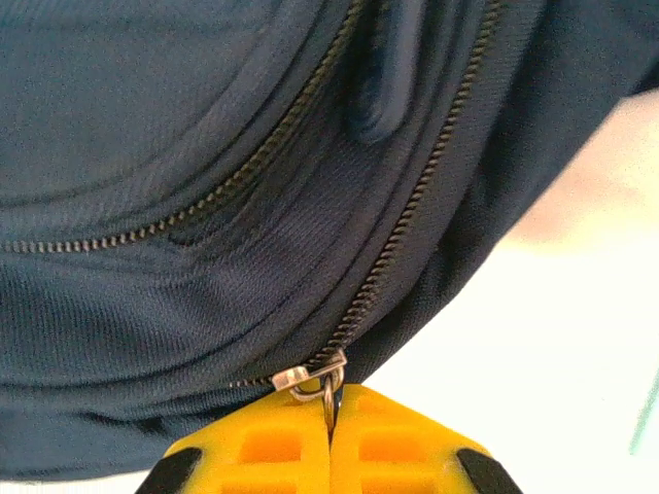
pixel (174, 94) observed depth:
7 cm
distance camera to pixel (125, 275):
8 cm
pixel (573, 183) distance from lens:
14 cm
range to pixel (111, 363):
8 cm
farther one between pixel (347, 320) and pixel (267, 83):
pixel (347, 320)
